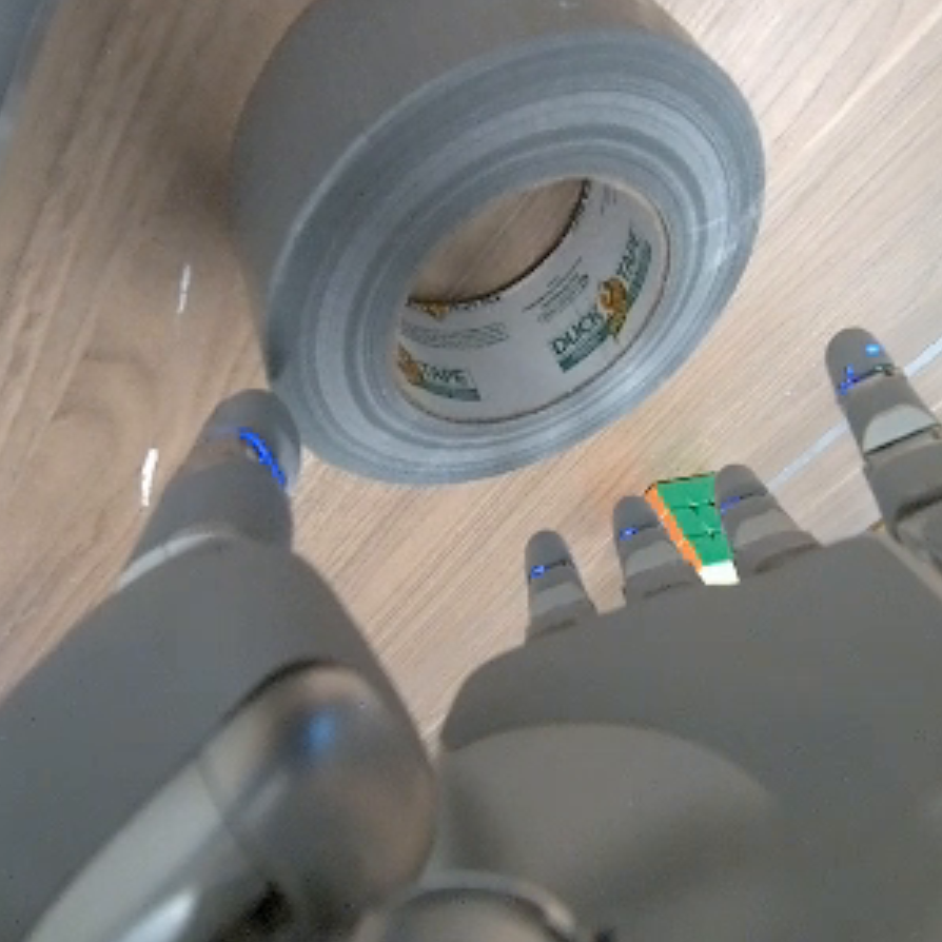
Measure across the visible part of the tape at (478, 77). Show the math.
True size ≈ 14.0 cm
Edge pixels: (287, 31), (649, 393)
Size in pixels = √((649 − 287)² + (393 − 31)²) = 512 px
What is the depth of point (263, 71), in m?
0.165
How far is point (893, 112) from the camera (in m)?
0.266
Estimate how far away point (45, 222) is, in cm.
17.0
